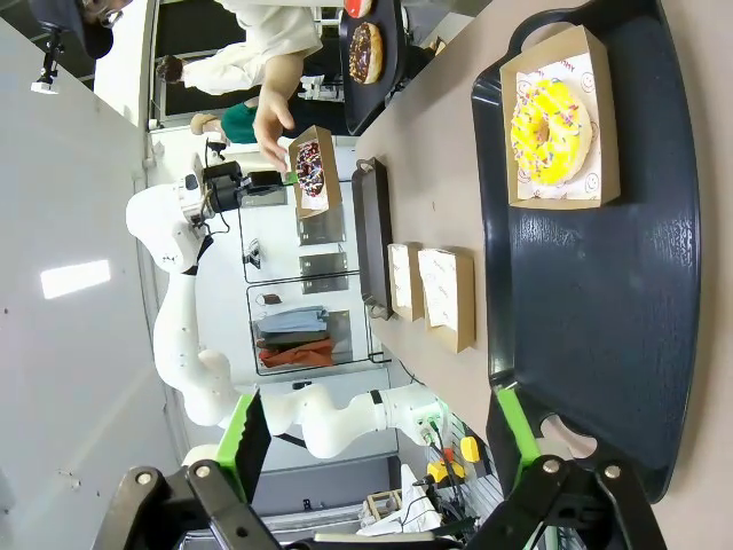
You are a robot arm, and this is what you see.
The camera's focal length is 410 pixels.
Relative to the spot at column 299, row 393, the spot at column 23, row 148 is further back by 0.550 m.
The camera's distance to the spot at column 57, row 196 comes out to 2.164 m.
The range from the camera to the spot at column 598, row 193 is 0.272 m.
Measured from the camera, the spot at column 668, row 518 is 0.234 m away.
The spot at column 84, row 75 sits 3.245 m from the camera.
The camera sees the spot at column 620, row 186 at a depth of 0.276 m.
